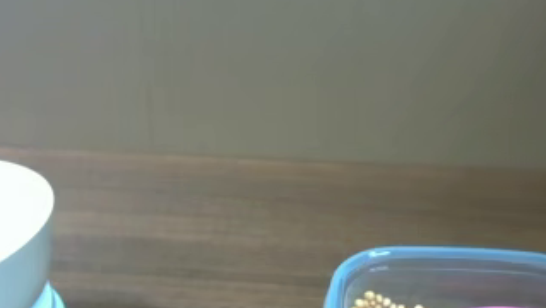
distance the point at 48,53 to the point at 213,21 (inches) ... 7.1
the point at 228,11 distance from viewpoint (inches) ... 23.0
direct distance the point at 64,28–the point at 461,240 (inches) ... 17.9
nearer to lens (the point at 48,53 / the point at 514,12) ... point at 514,12
range the point at 228,11 to the point at 514,12 (inches) ... 11.4
the point at 377,74 distance from lens (inches) ... 23.0
the point at 213,21 depth (from camera) (inches) ... 23.3
depth at the point at 461,240 (inches) ... 18.5
